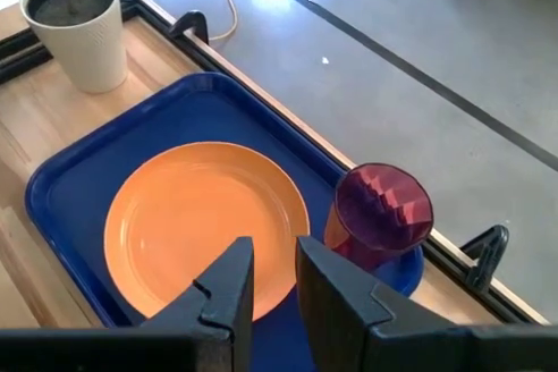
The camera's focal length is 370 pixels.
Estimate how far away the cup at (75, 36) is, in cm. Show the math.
Physical size ≈ 10.7 cm
Edge pixels: (41, 40), (121, 32)
Size in pixels = sqrt((121 - 41)^2 + (40 - 32)^2) = 80 px
Depth = focal length * physical size / size in pixels = 370 * 10.7 / 80 = 49.5 cm
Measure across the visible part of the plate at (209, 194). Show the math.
Physical size ≈ 24.8 cm
Edge pixels: (106, 228), (309, 232)
Size in pixels = sqrt((309 - 106)^2 + (232 - 228)^2) = 203 px
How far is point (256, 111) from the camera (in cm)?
57.3
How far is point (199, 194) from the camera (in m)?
0.503
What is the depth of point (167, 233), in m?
0.476
